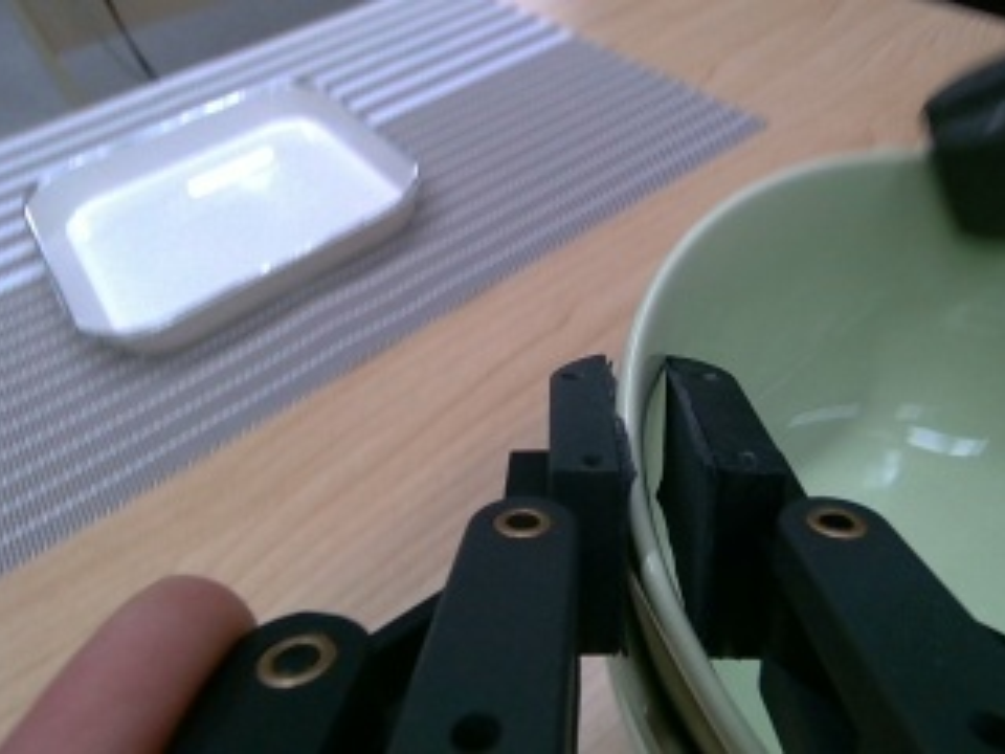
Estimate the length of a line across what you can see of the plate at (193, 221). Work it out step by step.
Real span ≈ 14.9 cm
Edges: (57, 289), (372, 131)
Span in pixels = √((372 - 57)² + (289 - 131)²) = 352 px
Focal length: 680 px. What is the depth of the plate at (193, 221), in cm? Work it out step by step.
Depth = focal length · real span / span in pixels = 680 · 14.9 / 352 = 28.8 cm
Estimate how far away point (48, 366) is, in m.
0.264
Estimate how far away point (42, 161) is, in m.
0.365
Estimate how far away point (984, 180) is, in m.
0.128
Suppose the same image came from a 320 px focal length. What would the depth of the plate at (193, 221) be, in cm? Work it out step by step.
Depth = focal length · real span / span in pixels = 320 · 14.9 / 352 = 13.5 cm
